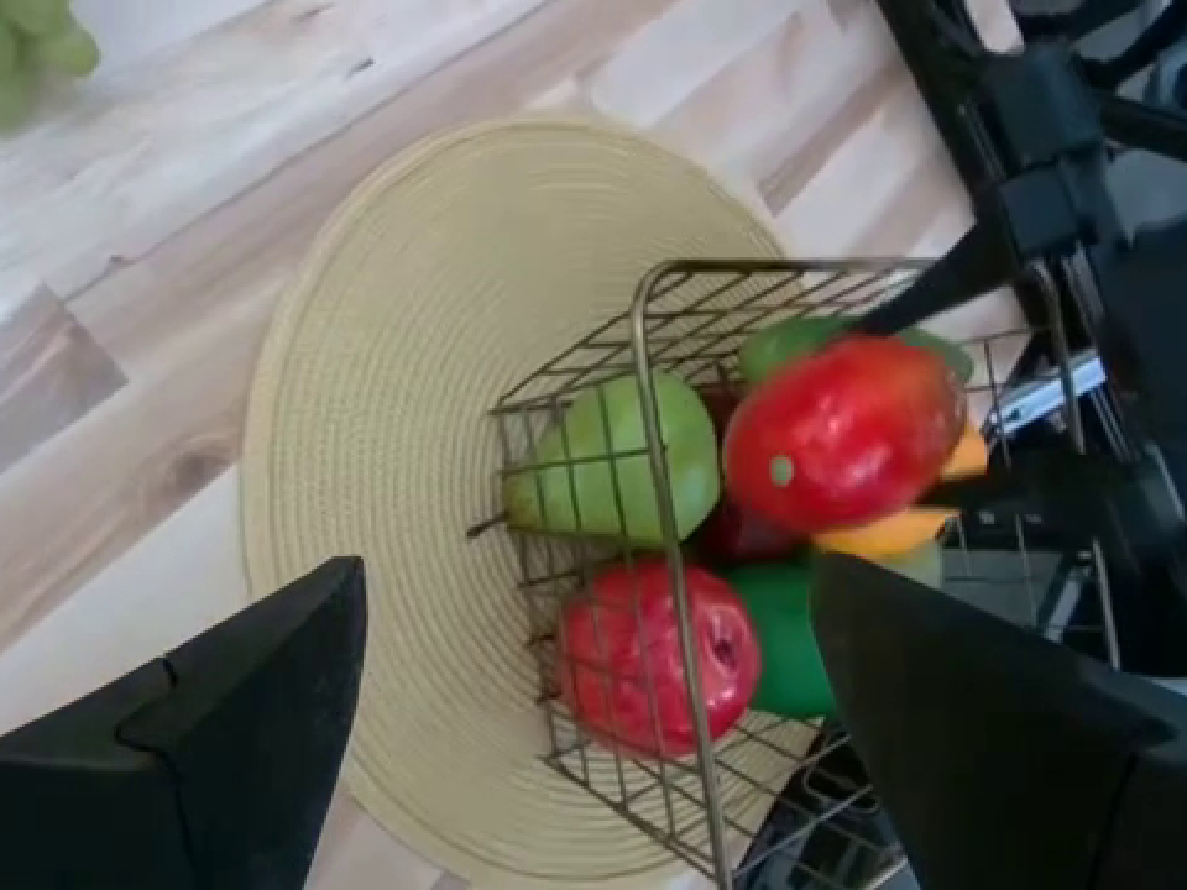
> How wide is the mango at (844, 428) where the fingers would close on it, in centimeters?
5.4 cm
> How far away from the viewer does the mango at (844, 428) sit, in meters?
0.236 m
